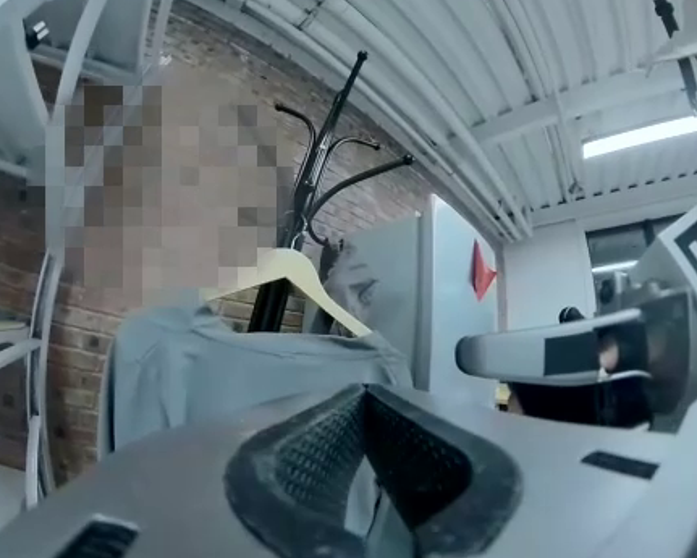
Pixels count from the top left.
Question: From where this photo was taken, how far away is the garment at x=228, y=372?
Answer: 12.2 inches

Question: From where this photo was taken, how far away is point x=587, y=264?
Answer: 90.2 inches

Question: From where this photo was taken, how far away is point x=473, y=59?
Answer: 45.8 inches

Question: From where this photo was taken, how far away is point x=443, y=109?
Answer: 49.4 inches

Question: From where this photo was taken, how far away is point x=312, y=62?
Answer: 43.8 inches

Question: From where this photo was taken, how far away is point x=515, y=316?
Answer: 113.9 inches

